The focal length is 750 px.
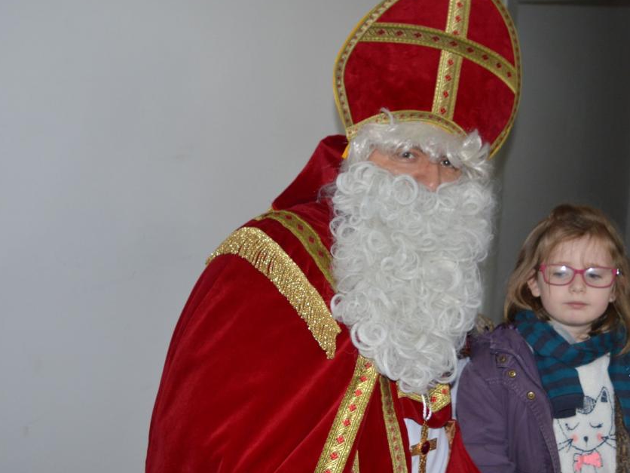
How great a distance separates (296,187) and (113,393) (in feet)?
3.39

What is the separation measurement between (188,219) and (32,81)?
0.73 m

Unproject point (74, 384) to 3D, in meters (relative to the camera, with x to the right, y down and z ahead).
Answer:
(-0.70, 0.43, 2.27)

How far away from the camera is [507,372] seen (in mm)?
1785

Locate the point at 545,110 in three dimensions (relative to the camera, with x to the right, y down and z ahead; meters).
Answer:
(1.53, -0.83, 4.88)

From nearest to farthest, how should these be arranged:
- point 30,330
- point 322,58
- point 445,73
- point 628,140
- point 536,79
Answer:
point 445,73 < point 30,330 < point 322,58 < point 536,79 < point 628,140

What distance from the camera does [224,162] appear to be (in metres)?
2.71

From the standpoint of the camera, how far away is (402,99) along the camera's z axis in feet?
5.77

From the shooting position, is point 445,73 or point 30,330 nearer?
point 445,73

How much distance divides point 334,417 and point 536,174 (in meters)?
3.79

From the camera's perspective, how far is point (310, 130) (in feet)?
10.3

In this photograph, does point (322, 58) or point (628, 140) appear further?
point (628, 140)

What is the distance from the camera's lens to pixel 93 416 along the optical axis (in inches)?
92.2

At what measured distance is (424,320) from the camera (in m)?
1.59

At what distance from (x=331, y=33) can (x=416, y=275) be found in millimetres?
1828

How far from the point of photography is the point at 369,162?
1677 millimetres

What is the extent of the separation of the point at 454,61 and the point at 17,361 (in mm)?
1399

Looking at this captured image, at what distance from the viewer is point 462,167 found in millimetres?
1762

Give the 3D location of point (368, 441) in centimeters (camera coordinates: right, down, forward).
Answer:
(11, 43, 157)

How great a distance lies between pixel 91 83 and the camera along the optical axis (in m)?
2.20

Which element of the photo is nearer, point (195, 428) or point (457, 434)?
point (195, 428)

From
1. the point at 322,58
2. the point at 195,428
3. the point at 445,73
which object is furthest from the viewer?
the point at 322,58

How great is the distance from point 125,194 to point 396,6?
105cm
